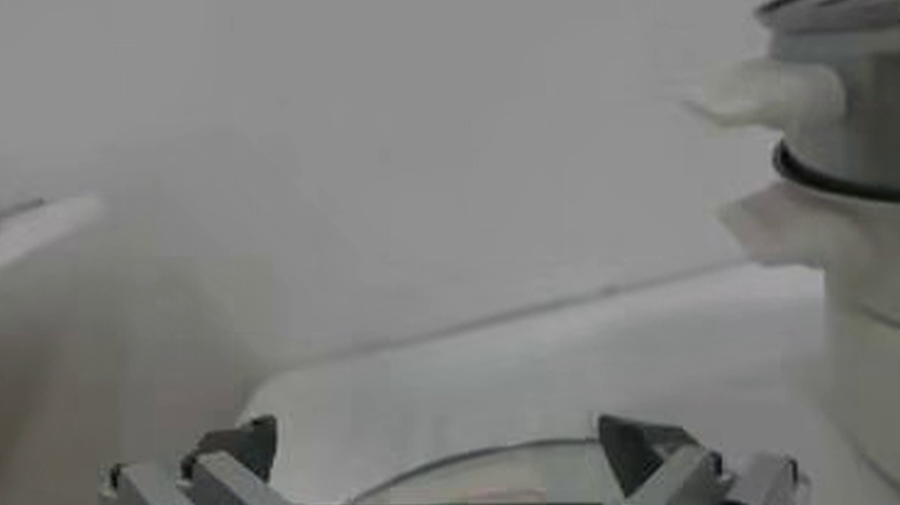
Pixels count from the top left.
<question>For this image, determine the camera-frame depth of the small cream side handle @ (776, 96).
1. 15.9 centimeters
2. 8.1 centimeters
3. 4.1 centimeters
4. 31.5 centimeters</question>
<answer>4. 31.5 centimeters</answer>
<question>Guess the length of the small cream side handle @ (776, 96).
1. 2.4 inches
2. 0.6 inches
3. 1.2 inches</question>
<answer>1. 2.4 inches</answer>
